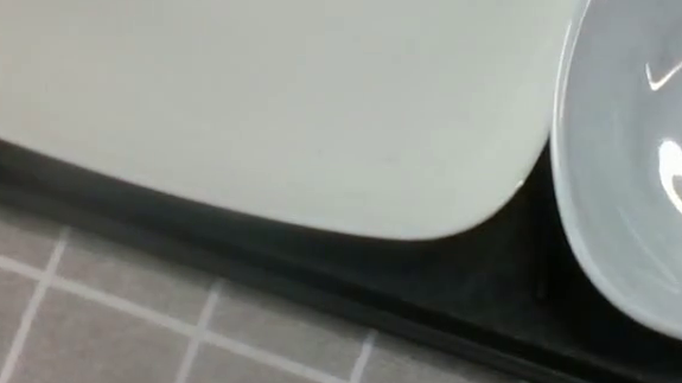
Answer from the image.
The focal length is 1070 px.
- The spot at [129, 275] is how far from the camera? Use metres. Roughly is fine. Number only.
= 0.33
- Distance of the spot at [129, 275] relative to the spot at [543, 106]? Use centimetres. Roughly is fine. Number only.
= 13
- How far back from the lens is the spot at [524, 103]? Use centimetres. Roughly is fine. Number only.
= 32
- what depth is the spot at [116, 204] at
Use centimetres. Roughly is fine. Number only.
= 33
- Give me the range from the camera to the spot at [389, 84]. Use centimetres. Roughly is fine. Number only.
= 33
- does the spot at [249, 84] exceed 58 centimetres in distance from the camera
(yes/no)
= No.
